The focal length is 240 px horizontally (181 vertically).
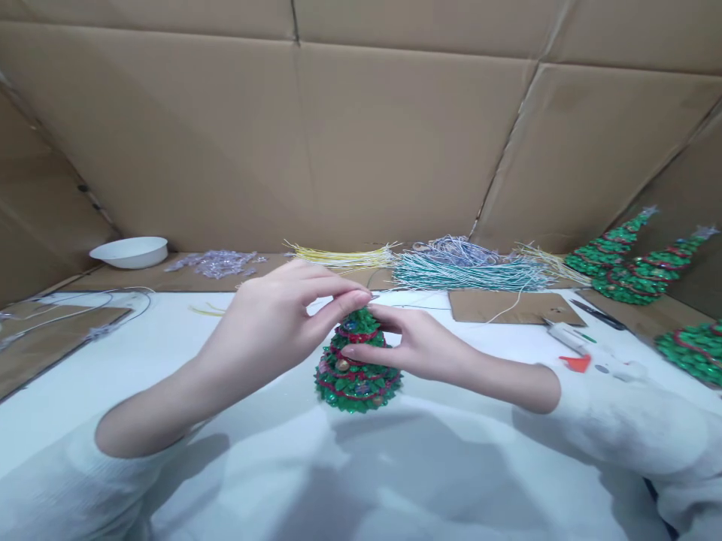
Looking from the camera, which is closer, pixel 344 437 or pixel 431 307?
pixel 344 437

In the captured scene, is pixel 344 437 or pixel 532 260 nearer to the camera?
pixel 344 437

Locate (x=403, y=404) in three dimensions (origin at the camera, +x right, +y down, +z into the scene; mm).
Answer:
(48, 201, 261)

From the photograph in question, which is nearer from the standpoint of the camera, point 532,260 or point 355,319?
point 355,319

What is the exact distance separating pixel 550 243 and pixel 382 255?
443mm

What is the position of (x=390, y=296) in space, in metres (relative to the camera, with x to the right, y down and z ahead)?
(0.056, 0.064, 0.429)

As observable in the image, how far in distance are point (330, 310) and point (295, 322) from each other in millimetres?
29

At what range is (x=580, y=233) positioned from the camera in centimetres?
54.8

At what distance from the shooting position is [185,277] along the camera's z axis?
1.613ft

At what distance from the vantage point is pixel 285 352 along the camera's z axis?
13.3 centimetres

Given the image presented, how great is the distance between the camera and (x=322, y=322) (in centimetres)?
15.0

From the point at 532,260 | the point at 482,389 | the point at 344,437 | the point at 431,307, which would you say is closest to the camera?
the point at 482,389

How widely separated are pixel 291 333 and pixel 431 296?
34.2 cm

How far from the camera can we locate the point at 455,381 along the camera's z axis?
16.4 cm

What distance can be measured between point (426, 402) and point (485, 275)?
316 mm

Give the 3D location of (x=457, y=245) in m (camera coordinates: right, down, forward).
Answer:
(0.213, -0.072, 0.502)

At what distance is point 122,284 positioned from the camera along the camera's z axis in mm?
482

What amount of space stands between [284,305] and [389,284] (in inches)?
13.45

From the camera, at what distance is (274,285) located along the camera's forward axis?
0.138 m

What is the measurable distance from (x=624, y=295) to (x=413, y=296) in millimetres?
397

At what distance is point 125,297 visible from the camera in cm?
44.5

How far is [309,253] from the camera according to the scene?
1.801 feet

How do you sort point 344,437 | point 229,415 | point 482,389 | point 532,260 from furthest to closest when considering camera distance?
1. point 532,260
2. point 229,415
3. point 344,437
4. point 482,389
